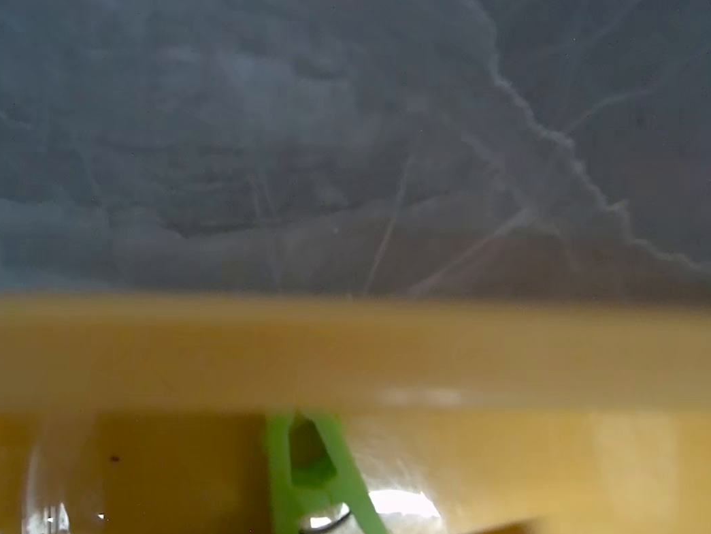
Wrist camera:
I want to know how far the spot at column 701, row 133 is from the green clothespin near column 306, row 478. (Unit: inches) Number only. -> 4.3
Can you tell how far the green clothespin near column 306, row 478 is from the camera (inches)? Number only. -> 3.6
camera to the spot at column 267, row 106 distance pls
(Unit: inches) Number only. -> 3.5
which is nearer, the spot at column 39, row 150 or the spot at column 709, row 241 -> spot at column 39, row 150
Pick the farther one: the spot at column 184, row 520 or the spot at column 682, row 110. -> spot at column 682, row 110
